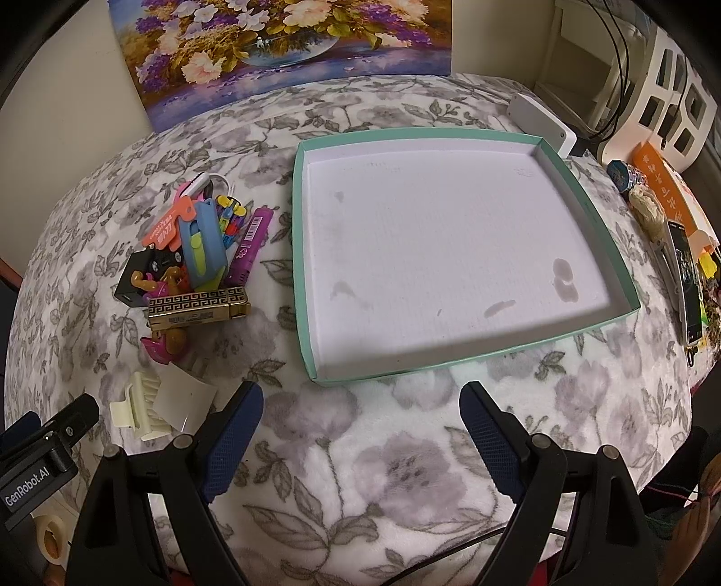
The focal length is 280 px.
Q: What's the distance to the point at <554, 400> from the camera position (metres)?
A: It's about 0.164m away.
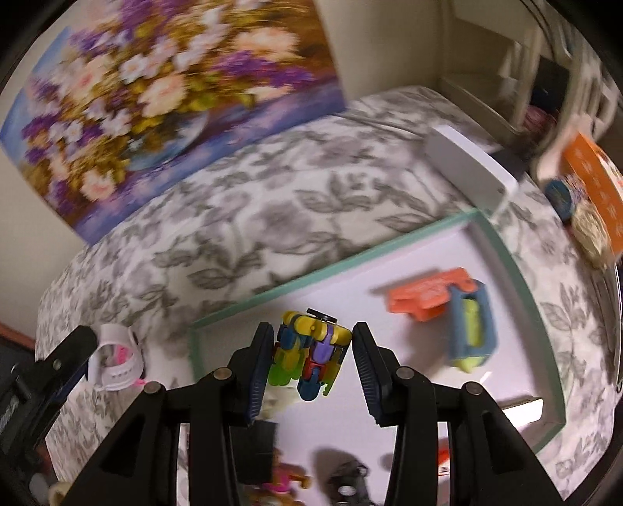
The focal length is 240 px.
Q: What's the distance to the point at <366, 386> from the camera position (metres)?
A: It's about 0.087m away.
